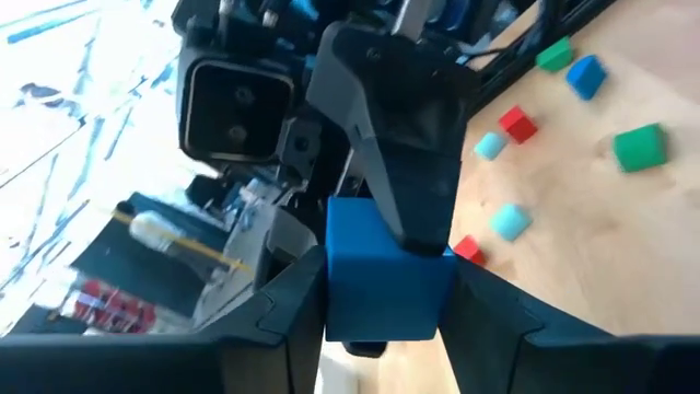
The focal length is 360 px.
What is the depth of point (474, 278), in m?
0.080
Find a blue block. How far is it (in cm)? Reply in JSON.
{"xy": [389, 285], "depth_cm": 8.8}
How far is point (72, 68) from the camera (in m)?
3.736
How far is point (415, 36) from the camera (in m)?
0.131
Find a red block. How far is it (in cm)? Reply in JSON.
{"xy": [516, 122], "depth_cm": 41.4}
